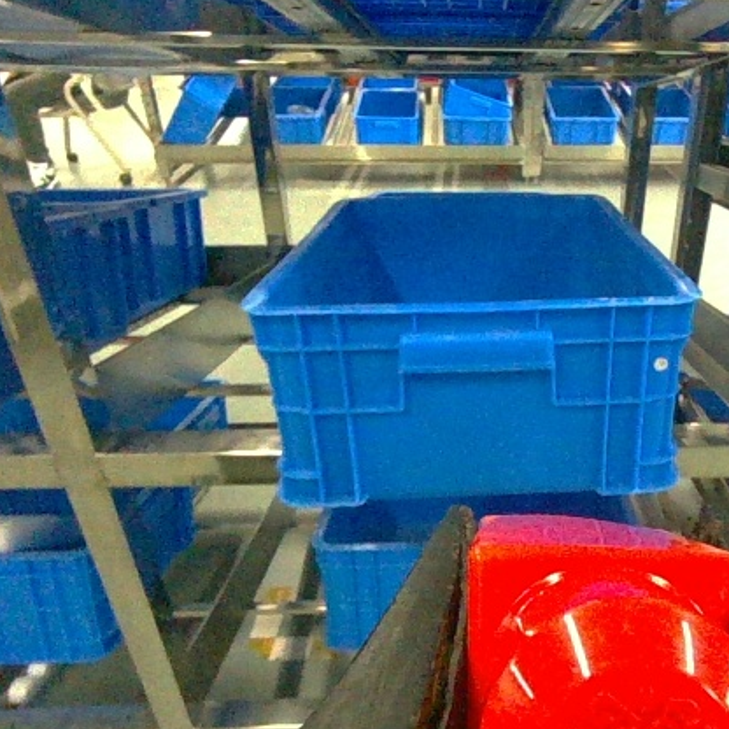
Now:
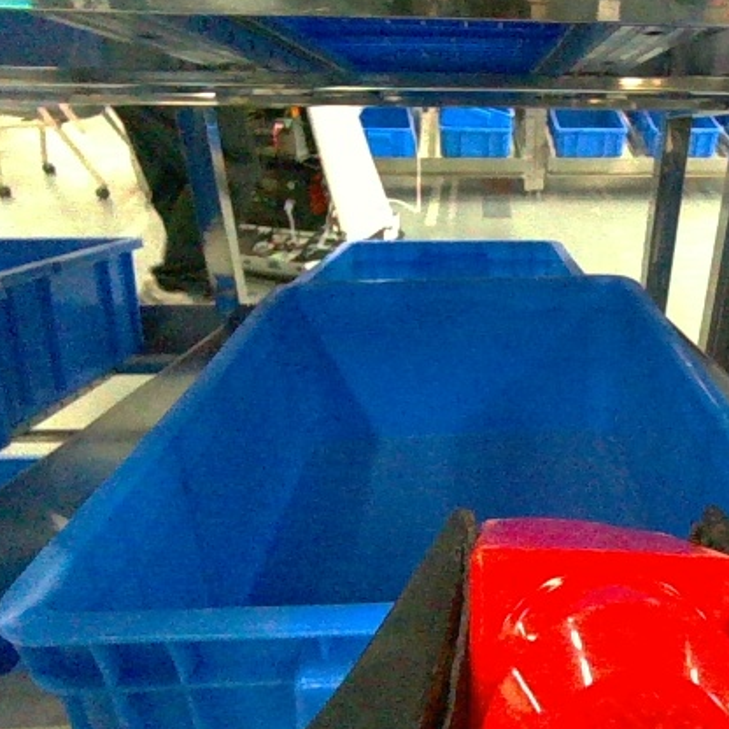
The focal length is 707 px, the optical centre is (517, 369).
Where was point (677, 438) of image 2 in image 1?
[624, 281]
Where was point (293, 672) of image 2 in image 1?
[399, 333]
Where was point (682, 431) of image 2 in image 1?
[627, 274]
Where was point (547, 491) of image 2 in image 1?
hidden
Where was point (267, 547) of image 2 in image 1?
hidden
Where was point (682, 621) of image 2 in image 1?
on the gripper
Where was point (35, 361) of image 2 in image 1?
[139, 273]
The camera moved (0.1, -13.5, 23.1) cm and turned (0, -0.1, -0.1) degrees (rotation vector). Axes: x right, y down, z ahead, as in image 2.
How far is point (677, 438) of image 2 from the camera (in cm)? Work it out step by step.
In image 1: (624, 281)
Lens distortion: small
With the camera's turn undone = (624, 281) rotated by (0, 0.1, 0.1) degrees = (625, 281)
Disparity in y = 281 - 438 = -157 px
Pixels from centre = 281 - 369 = -88 px
Depth = (focal length × move down - pixels from centre × move ahead) / disparity = (707 × (-13.5) - (-88) × 23.1) / (-157) = (-9544.5 - (-2032.8)) / (-157) = -7511.7 / (-157) = 47.8 cm
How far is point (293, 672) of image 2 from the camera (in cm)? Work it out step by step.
In image 1: (399, 333)
Lens distortion: small
With the camera's turn undone = (399, 333) rotated by (0, 0.1, 0.1) degrees = (400, 333)
Disparity in y = 333 - 672 = -339 px
Pixels from centre = 333 - 369 = -36 px
Depth = (focal length × move down - pixels from centre × move ahead) / disparity = (707 × (-13.5) - (-36) × 23.1) / (-339) = (-9544.5 - (-831.6)) / (-339) = -8712.9 / (-339) = 25.7 cm
